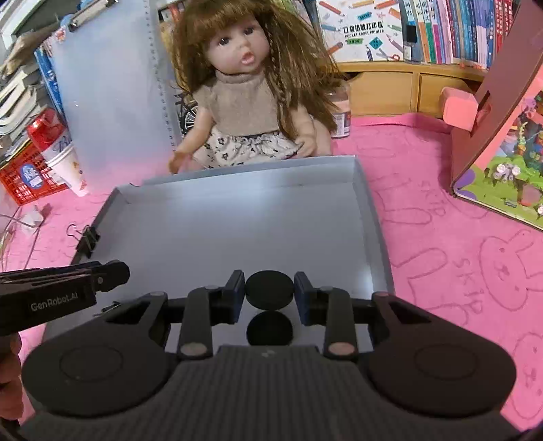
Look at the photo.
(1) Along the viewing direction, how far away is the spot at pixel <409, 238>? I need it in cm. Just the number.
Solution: 20.4
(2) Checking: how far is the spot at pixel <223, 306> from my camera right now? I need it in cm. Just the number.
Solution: 9.2
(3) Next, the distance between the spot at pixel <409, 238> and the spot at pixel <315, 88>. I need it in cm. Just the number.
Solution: 19.0
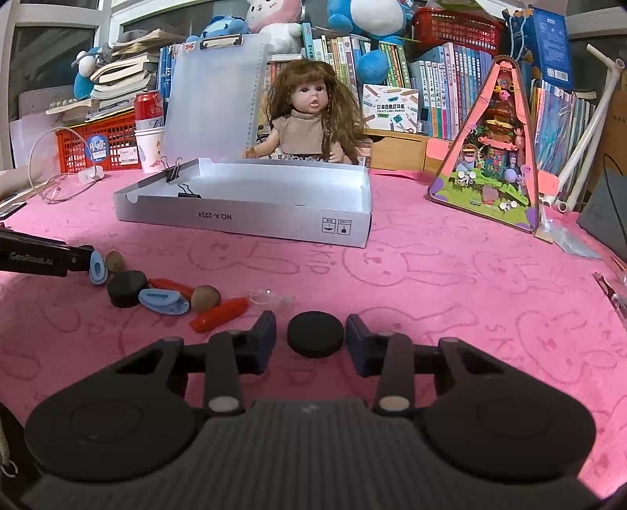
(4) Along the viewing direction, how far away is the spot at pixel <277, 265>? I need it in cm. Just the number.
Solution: 24.4
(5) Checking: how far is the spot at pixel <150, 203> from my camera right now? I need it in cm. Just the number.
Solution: 29.1
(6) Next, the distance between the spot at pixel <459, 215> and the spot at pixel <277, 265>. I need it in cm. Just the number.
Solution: 28.7
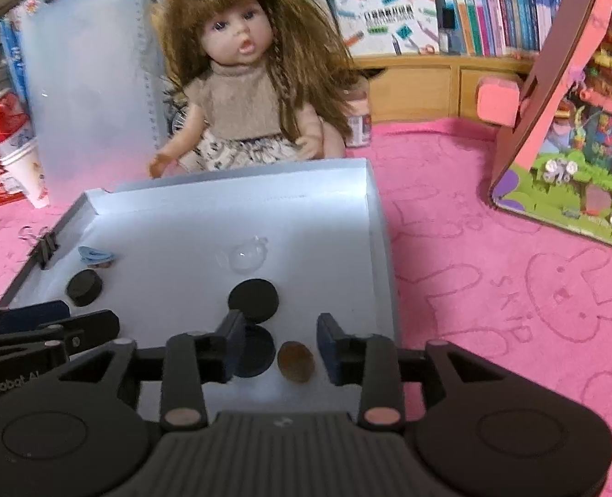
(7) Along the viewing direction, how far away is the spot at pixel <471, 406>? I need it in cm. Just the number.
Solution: 5.8
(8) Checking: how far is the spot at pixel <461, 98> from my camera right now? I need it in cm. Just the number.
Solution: 36.1
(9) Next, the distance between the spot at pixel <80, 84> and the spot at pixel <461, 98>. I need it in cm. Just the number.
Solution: 47.6
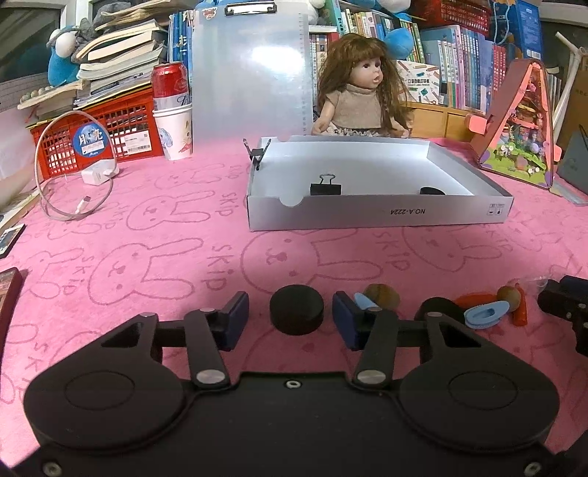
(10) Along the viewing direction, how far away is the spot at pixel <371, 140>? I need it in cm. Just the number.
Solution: 43.1
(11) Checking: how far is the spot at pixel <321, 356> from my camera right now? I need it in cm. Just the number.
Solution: 14.4
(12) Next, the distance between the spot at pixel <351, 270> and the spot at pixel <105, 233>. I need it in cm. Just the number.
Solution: 26.0
